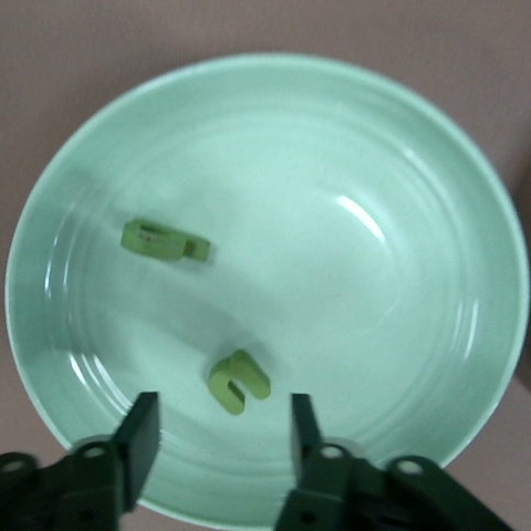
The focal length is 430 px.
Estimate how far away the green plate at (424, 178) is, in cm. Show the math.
True size ≈ 18.9 cm
Edge pixels: (20, 375), (506, 196)
Size in pixels = √((506 − 20)² + (375 − 196)²) = 518 px
Distance = focal length × true size / size in pixels = 430 × 18.9 / 518 = 15.7 cm
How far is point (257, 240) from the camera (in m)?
0.172
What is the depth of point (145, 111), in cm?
14.0
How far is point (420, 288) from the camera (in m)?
0.178
